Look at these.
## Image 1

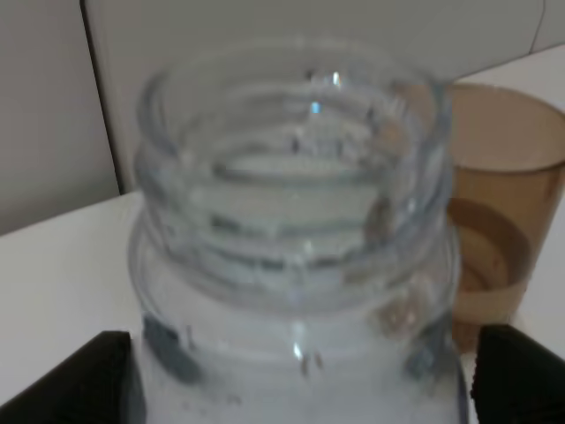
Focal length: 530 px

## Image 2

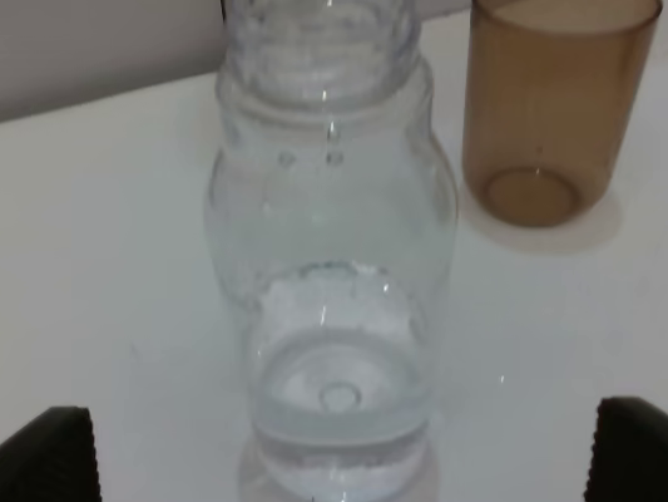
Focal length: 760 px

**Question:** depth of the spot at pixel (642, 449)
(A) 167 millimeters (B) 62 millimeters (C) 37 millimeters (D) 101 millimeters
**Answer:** D

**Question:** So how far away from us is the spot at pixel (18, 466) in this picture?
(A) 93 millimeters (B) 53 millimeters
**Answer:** A

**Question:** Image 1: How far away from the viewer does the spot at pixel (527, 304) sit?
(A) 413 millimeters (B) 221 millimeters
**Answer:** B

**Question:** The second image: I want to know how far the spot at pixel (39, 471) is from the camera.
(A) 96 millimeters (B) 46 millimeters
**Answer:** A

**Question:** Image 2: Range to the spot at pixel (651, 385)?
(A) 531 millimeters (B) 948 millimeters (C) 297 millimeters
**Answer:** C

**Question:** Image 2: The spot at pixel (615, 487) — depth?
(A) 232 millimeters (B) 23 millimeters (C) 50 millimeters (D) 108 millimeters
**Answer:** D

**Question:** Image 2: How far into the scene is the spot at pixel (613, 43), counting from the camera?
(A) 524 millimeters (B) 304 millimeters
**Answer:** B

